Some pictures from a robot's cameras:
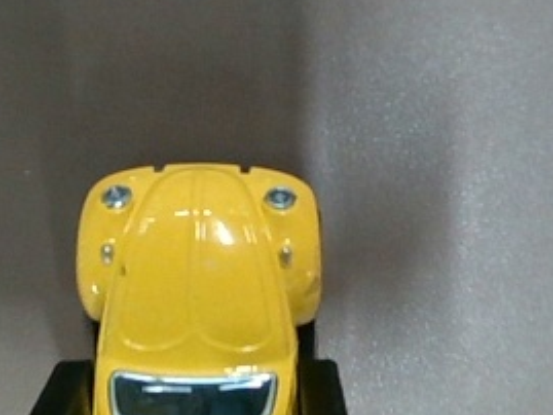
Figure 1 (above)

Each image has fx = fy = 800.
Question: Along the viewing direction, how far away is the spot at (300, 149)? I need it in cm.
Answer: 16.5 centimetres.

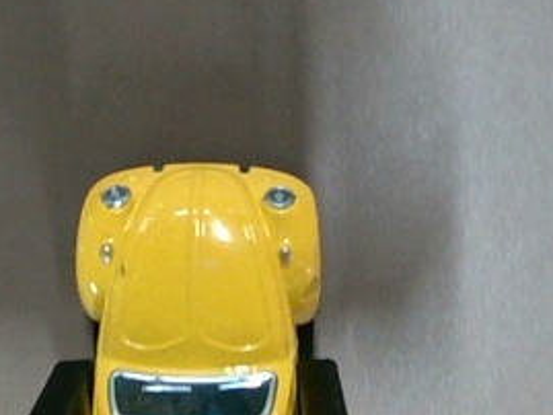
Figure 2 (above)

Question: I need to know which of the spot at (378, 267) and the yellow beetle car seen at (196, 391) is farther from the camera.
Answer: The more distant is the spot at (378, 267).

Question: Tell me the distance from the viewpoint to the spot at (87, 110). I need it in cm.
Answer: Close to 15.9 centimetres.

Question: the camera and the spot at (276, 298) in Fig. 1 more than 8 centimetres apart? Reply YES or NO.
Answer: YES

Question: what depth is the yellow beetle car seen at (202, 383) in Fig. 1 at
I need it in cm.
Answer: Roughly 13.6 centimetres from the viewpoint.

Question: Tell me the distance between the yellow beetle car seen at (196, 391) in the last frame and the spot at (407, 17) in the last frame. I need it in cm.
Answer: Roughly 8.0 centimetres in a straight line.

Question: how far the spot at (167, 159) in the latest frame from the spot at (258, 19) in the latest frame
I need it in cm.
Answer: Just about 3.4 centimetres.

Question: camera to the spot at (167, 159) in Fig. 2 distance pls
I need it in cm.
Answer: 16.1 centimetres from the camera.

